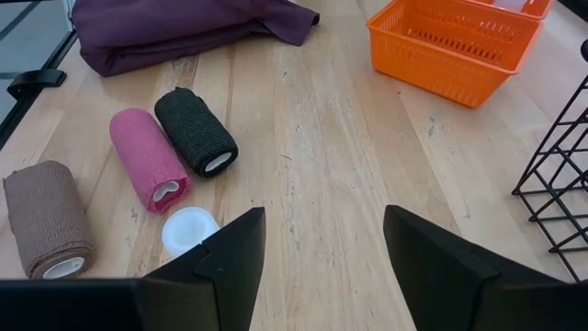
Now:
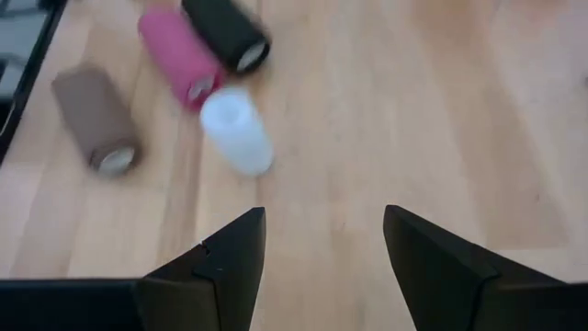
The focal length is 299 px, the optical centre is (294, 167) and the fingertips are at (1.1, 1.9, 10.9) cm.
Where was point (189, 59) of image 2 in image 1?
[157, 164]
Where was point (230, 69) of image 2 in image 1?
[196, 174]
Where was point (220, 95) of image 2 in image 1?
[185, 207]
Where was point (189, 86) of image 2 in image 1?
[154, 190]
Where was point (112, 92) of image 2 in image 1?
[70, 193]
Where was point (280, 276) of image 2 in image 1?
out of view
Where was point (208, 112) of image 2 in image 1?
[170, 228]
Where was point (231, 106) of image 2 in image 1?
[193, 223]
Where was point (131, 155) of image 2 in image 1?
[80, 264]
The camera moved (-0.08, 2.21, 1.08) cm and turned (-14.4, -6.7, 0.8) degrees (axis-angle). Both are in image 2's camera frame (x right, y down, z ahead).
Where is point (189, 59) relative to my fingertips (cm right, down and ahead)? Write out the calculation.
Match in image 1: (157, 164)
Lens distortion: small
Corrected for the turn = (157, 164) rotated by (14.4, 6.7, -0.8) degrees = (193, 91)
Disparity in y = 91 − 59 = 32 px
Pixels from centre = 91 − 167 = -76 px
Depth = (focal length × move down − pixels from centre × move ahead) ÷ disparity = (299 × 2.21 − (-76) × 1.08) ÷ 32 = (660.79 − (-82.08)) ÷ 32 = 742.87 ÷ 32 = 23.2 cm
Right of the camera = (x − centre x) × depth ÷ focal length = (189 − 294) × 23.2 ÷ 299 = -8.1 cm
Down from the camera = (y − centre y) × depth ÷ focal length = (59 − 167) × 23.2 ÷ 299 = -8.4 cm
From the fingertips = (right, down, depth) − fingertips = (-8.1, -8.4, 23.2) − (1.1, 1.9, 10.9) = (-9.2, -10.3, 12.3) cm
Between the fingers? no
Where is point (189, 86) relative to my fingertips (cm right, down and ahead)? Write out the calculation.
Match in image 1: (154, 190)
Lens distortion: small
Corrected for the turn = (154, 190) rotated by (14.4, 6.7, -0.8) degrees = (193, 117)
Disparity in y = 117 − 86 = 31 px
Pixels from centre = 117 − 167 = -50 px
Depth = (focal length × move down − pixels from centre × move ahead) ÷ disparity = (299 × 2.21 − (-50) × 1.08) ÷ 31 = (660.79 − (-54)) ÷ 31 = 714.79 ÷ 31 = 23.1 cm
Right of the camera = (x − centre x) × depth ÷ focal length = (189 − 294) × 23.1 ÷ 299 = -8.1 cm
Down from the camera = (y − centre y) × depth ÷ focal length = (86 − 167) × 23.1 ÷ 299 = -6.3 cm
From the fingertips = (right, down, depth) − fingertips = (-8.1, -6.3, 23.1) − (1.1, 1.9, 10.9) = (-9.2, -8.2, 12.2) cm
Between the fingers? no
